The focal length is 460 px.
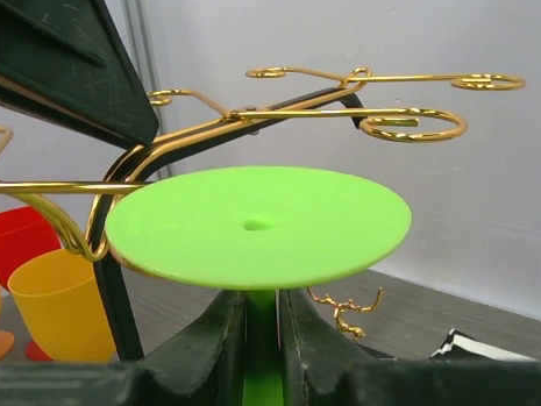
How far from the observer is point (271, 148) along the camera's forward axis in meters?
0.735

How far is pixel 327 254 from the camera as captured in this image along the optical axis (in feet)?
0.313

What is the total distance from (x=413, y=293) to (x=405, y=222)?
50.9 centimetres

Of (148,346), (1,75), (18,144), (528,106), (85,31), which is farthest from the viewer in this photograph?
(18,144)

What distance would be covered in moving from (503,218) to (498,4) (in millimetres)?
230

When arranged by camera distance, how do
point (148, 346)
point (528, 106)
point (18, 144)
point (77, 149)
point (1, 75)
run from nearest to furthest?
point (1, 75), point (528, 106), point (148, 346), point (18, 144), point (77, 149)

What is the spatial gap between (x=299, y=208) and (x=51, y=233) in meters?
0.458

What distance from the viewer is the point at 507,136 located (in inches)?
19.86

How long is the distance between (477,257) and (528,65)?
0.750ft

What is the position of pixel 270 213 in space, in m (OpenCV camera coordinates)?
(0.000, 0.003, 0.117)

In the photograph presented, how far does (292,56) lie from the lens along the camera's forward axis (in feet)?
2.150

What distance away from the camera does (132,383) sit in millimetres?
37

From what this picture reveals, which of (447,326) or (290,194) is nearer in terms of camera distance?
(290,194)

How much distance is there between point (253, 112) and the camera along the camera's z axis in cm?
27.7

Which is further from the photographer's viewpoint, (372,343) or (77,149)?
(77,149)

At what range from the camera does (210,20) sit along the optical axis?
73.3 cm

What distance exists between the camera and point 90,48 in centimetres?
18.9

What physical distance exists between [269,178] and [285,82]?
0.563 meters

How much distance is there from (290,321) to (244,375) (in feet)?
0.063

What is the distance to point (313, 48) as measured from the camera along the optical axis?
0.629 metres

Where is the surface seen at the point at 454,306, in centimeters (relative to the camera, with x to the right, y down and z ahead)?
(22.2, 12.5, 54.4)

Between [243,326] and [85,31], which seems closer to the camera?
[243,326]

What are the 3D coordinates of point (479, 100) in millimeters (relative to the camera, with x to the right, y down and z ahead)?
(231, -113, 512)
